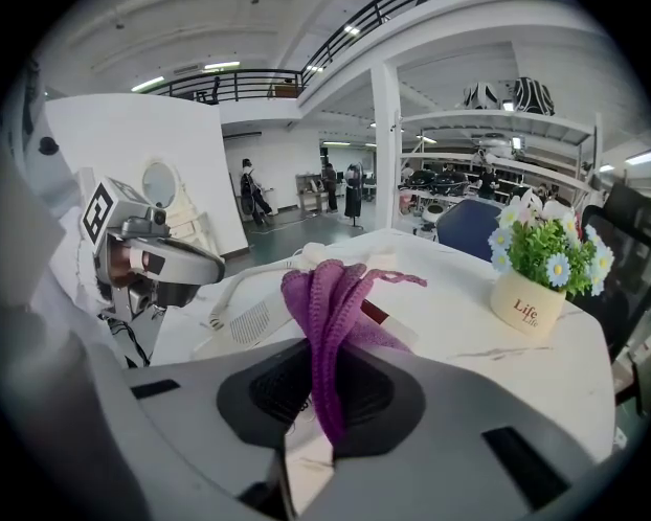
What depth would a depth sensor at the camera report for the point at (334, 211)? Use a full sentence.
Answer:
Looking through the camera, the point at (334, 211) is about 457 centimetres away.
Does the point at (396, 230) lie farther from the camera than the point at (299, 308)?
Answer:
yep
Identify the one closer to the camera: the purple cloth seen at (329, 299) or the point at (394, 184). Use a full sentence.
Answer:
From the camera's viewpoint, the closer of the purple cloth seen at (329, 299) and the point at (394, 184) is the purple cloth seen at (329, 299).
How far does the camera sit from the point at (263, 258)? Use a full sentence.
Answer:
The point at (263, 258) sits 216 centimetres from the camera.
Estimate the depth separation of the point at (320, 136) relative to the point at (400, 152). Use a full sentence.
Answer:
Subtracting the depth of the point at (400, 152) from that of the point at (320, 136) gives 269 centimetres.
